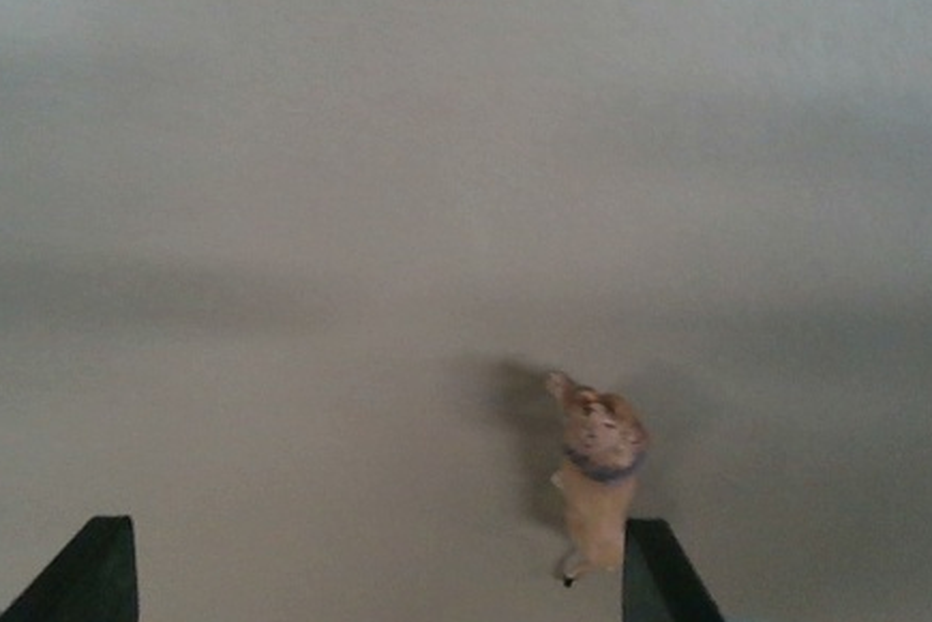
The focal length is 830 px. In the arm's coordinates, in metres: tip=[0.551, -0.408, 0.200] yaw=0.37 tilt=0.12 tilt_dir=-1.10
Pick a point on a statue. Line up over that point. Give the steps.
Statue: pixel (596, 472)
Going straight down, the gripper lands at: (404, 300)
Gap right in the picture ≈ 0.074 m
Gap up in the picture ≈ -0.055 m
Picture right, in the arm's axes = (cos(yaw), sin(yaw)) = (cos(0.37), sin(0.37)) = (0.932, 0.362)
Picture up, in the arm's axes = (-sin(yaw), cos(yaw)) = (-0.362, 0.932)
Move = gap right * picture right + gap up * picture up = 0.074 * (0.932, 0.362) + (-0.055) * (-0.362, 0.932) = (0.089, -0.024) m
Target = tip + move = (0.551, -0.408) + (0.089, -0.024) = (0.640, -0.432) m
Distance to move = sqrt(0.089^2 + (-0.024)^2) = 0.092 m
Lined up to begin with (within 0.02 m)? 0.092 >= 0.02, so no
